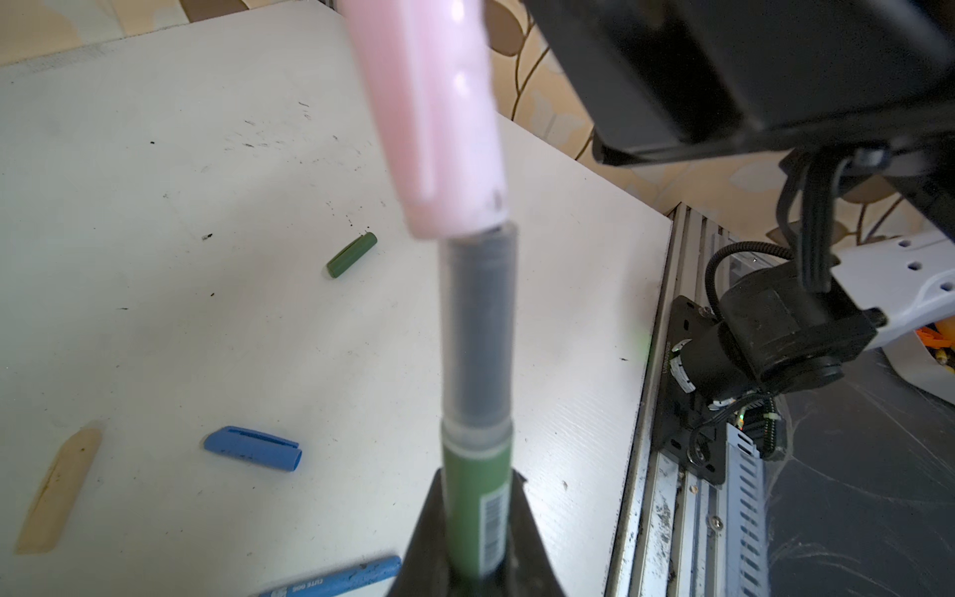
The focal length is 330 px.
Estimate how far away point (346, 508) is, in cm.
22.6
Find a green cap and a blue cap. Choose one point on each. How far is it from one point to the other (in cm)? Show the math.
Green cap: pixel (351, 255), depth ≈ 31.6 cm
Blue cap: pixel (253, 448), depth ≈ 22.1 cm
Gap across the image ≈ 13.4 cm
Depth gap = 31.6 - 22.1 = 9.5 cm
Straight-line distance = sqrt(gap across the image^2 + depth gap^2) = sqrt(13.4^2 + 9.5^2) = 16.4 cm
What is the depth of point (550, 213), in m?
0.447
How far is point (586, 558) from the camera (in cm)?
25.1
